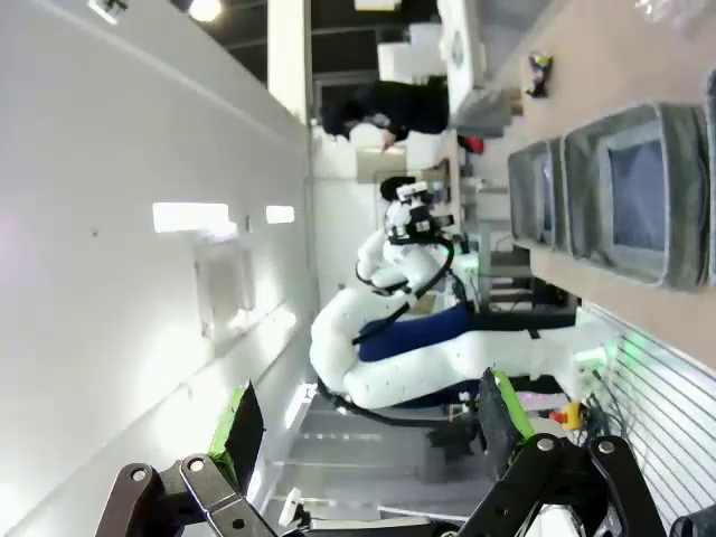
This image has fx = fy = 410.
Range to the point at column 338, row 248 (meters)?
5.187 m or so.

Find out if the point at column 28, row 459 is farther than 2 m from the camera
no

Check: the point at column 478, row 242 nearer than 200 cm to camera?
no

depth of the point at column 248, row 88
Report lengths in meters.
3.450 m, roughly.

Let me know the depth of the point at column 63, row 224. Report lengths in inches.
Roughly 57.4 in.

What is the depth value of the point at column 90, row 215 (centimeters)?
162.7 cm or so.

